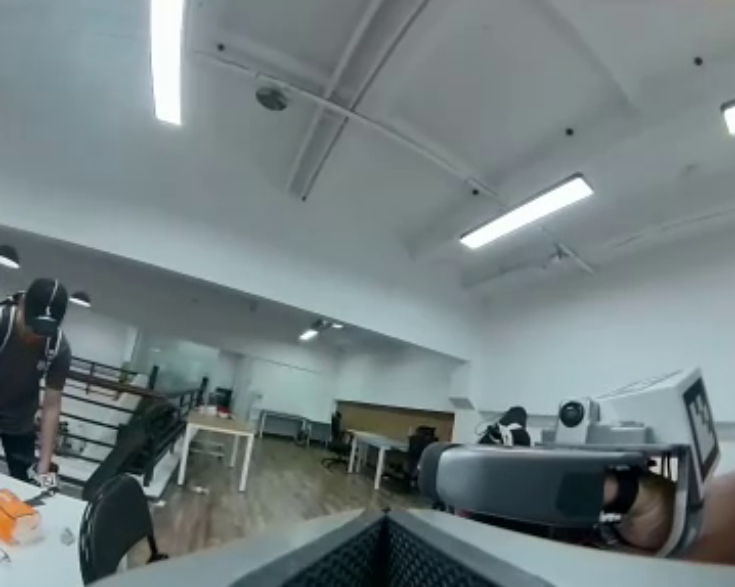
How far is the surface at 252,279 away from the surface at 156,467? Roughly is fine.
241 cm.

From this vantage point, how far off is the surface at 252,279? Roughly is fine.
308 cm.

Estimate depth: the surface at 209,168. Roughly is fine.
316 cm.

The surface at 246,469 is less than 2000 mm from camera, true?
No.

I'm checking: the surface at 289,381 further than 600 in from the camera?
No.

